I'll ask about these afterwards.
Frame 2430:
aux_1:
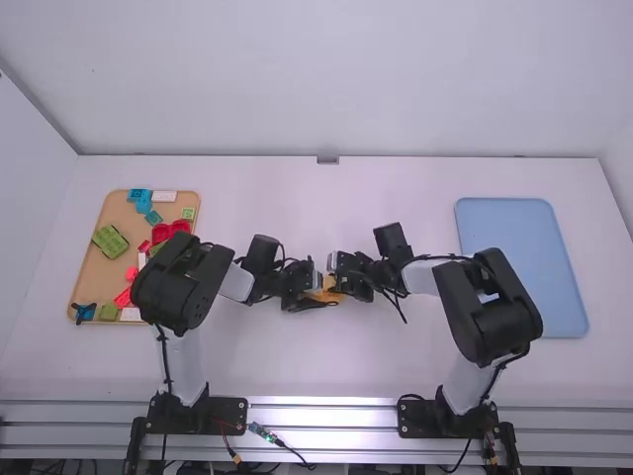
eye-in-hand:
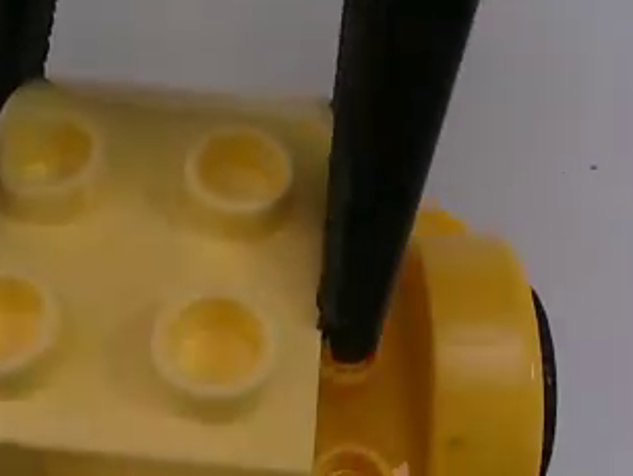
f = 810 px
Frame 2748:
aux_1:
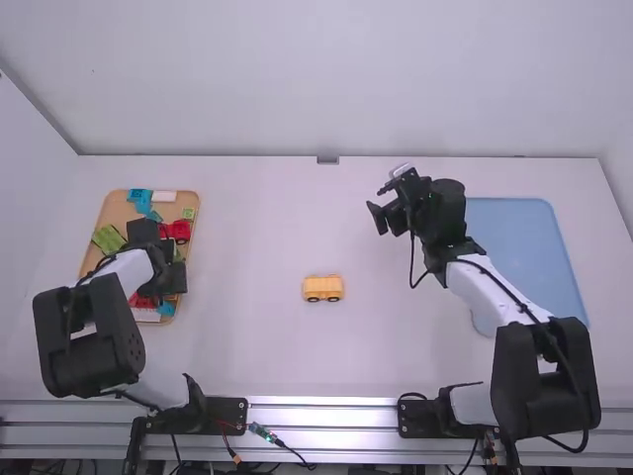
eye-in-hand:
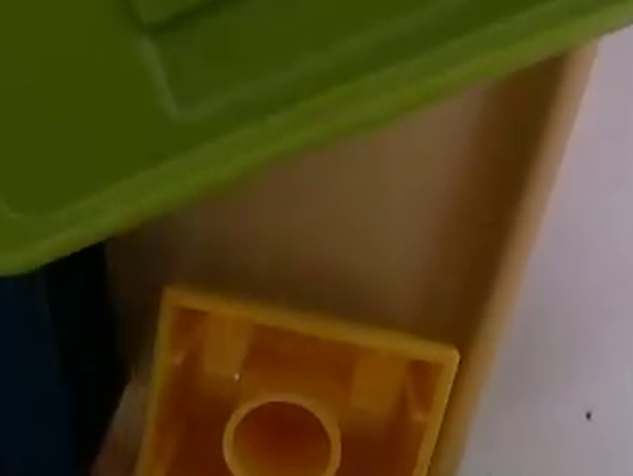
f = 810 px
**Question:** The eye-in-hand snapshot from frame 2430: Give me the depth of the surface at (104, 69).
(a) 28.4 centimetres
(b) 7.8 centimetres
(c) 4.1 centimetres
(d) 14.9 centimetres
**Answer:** d

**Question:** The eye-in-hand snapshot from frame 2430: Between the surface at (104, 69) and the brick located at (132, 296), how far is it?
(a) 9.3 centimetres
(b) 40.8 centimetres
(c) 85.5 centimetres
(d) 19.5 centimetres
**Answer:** a

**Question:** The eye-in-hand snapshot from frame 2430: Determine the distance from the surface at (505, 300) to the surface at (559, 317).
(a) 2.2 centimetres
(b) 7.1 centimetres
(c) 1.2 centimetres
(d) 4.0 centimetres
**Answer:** d

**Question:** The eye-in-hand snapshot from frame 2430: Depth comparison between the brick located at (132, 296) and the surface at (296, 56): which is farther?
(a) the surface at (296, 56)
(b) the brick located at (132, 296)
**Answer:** a

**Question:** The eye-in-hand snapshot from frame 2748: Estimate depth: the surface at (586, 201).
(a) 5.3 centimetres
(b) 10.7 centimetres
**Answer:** b

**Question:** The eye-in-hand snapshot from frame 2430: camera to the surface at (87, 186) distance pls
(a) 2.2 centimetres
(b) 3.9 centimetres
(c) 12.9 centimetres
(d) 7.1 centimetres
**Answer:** d

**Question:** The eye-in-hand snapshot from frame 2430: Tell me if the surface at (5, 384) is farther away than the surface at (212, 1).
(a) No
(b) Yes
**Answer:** a

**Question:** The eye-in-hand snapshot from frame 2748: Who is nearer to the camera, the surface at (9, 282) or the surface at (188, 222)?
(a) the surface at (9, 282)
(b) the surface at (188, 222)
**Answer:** a

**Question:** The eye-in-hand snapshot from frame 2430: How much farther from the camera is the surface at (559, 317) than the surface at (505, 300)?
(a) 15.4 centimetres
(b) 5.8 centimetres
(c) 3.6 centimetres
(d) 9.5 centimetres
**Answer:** c

